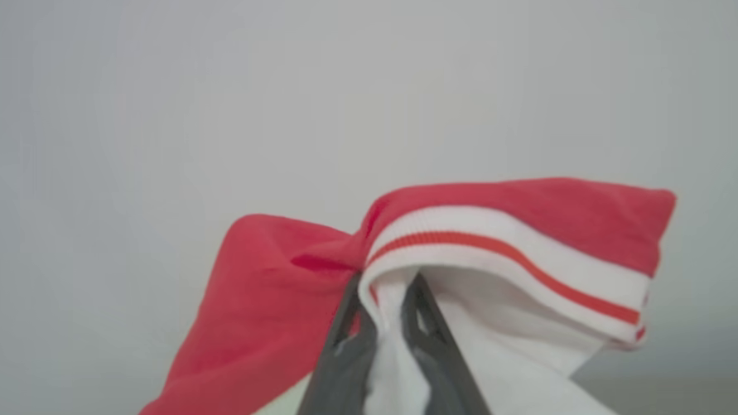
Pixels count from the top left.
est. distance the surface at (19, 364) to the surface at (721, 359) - 931 millimeters.
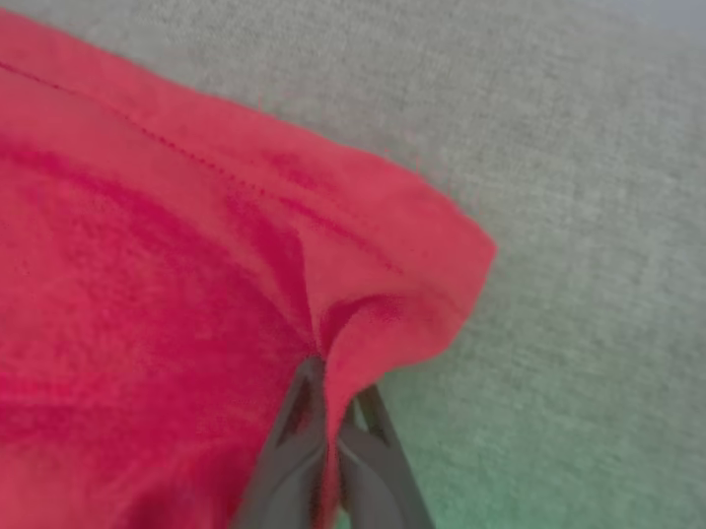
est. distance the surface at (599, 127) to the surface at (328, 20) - 88 millimeters.
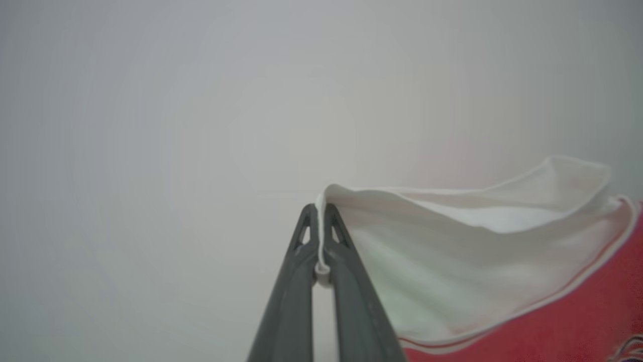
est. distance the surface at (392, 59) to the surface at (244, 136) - 259 millimeters.
